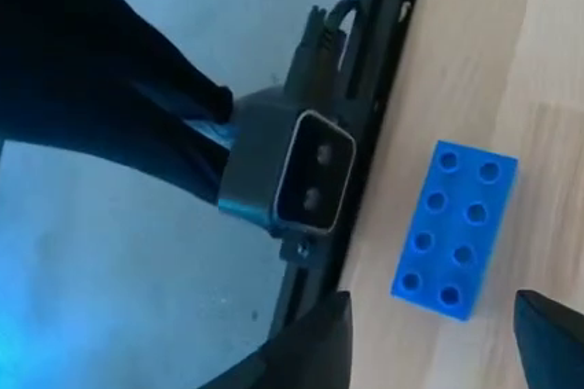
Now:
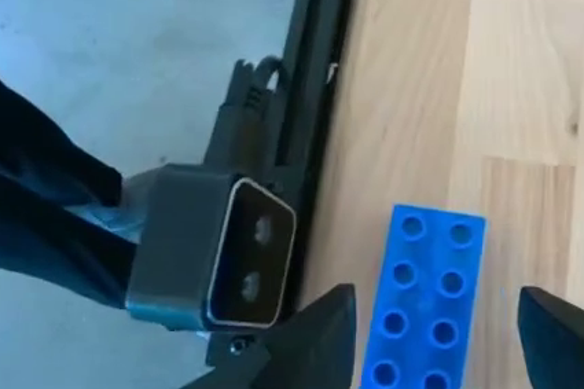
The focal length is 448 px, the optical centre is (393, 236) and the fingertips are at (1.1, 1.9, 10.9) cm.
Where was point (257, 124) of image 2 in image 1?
[329, 62]
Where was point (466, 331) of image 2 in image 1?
[484, 257]
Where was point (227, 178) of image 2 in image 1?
[294, 109]
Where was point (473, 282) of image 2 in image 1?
[497, 215]
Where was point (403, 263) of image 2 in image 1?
[437, 192]
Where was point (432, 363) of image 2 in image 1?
[450, 278]
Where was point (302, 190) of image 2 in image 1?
[369, 118]
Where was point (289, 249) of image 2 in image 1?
[348, 171]
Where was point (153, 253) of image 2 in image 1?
[236, 166]
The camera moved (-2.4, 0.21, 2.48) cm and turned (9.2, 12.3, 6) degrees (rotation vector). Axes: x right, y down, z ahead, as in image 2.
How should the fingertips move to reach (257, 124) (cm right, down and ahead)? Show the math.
Match in image 1: (329, 62)
Lens distortion: small
Corrected for the turn = (329, 62) rotated by (-9.2, -12.3, -6) degrees = (217, 146)
Shift in x = 217 − 257 = -40 px
Pixels from centre = 217 − 393 = -176 px
Depth = (focal length × move right − pixels from centre × move ahead) / shift = (448 × (-2.4) − (-176) × 2.48) / (-40) = (-1075.2 − (-436.48)) / (-40) = -638.72 / (-40) = 16.0 cm
Right of the camera = (x − centre x) × depth / focal length = (257 − 393) × 16.0 / 448 = -4.9 cm
Down from the camera = (y − centre y) × depth / focal length = (124 − 236) × 16.0 / 448 = -4.0 cm
Offset = (right, down, depth) − fingertips = (-4.9, -4.0, 16.0) − (1.1, 1.9, 10.9) = (-6.0, -5.9, 5.1) cm
Is that point where the fingertips would close? no
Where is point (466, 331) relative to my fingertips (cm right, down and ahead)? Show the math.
Match in image 1: (484, 257)
Lens distortion: small
Corrected for the turn = (484, 257) rotated by (-9.2, -12.3, -6) degrees = (393, 325)
Shift in x = 393 − 466 = -73 px
Pixels from centre = 393 − 393 = 0 px
Depth = (focal length × move right − pixels from centre × move ahead) / shift = (448 × (-2.4) − 0 × 2.48) / (-73) = (-1075.2 − 0) / (-73) = -1075.2 / (-73) = 14.7 cm
Right of the camera = (x − centre x) × depth / focal length = (466 − 393) × 14.7 / 448 = 2.4 cm
Down from the camera = (y − centre y) × depth / focal length = (331 − 236) × 14.7 / 448 = 3.1 cm
Offset = (right, down, depth) − fingertips = (2.4, 3.1, 14.7) − (1.1, 1.9, 10.9) = (1.3, 1.2, 3.8) cm
Is that point where the fingertips would close? no
